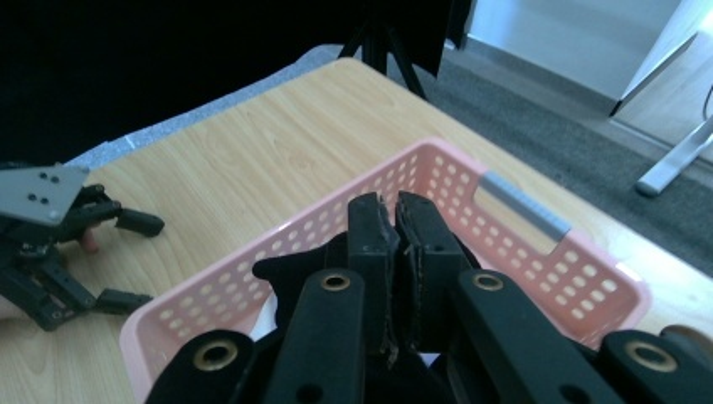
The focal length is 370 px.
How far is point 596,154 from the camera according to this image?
1.316m

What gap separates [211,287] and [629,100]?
1.785 m

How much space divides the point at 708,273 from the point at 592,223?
99.7 cm

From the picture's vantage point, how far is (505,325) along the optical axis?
0.191ft

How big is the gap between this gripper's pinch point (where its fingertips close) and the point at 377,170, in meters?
0.208

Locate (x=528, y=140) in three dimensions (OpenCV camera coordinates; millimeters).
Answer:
(653, -230, 1374)

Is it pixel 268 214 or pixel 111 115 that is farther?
pixel 111 115

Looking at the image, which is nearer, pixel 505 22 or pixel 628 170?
pixel 628 170

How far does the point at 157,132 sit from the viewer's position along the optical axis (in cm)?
134.7

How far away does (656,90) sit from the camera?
5.013 feet

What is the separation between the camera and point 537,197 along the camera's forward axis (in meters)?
0.396

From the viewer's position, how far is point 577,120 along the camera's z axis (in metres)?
1.431

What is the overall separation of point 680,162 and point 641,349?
1.569 metres

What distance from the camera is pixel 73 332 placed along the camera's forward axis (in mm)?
314

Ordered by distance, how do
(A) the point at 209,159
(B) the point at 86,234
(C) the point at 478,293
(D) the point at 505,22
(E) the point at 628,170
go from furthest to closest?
(D) the point at 505,22, (E) the point at 628,170, (A) the point at 209,159, (B) the point at 86,234, (C) the point at 478,293

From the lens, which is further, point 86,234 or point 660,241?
point 660,241

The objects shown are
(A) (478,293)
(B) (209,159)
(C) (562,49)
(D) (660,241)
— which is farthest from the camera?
(C) (562,49)

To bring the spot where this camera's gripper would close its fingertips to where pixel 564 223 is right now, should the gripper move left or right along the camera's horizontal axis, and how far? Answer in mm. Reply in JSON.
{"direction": "right", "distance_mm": 150}

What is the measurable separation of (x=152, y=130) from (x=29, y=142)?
0.391 metres

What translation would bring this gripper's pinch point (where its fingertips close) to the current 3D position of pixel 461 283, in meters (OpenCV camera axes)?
(0.012, 0.009, -0.042)

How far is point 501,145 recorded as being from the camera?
136.4 cm

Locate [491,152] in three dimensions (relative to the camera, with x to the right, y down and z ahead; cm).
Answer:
(16.6, -6.0, 44.4)

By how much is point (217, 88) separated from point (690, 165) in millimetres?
1664

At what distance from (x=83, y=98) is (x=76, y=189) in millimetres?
968

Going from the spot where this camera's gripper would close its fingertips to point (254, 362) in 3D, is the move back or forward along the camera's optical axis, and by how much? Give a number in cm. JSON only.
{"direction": "back", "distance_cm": 5.6}

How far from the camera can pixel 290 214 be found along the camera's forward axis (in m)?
0.392

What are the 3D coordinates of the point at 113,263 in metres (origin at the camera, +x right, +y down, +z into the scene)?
(-0.241, 0.062, 0.361)
